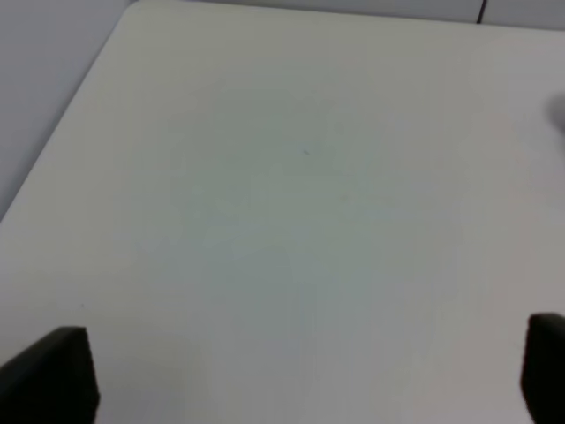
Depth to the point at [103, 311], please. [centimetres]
Approx. 39.9 centimetres.
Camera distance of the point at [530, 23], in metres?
Approx. 0.603 metres.
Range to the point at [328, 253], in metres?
Approx. 0.428 metres.
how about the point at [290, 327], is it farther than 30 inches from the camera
No.
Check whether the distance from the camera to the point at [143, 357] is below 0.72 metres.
Yes.
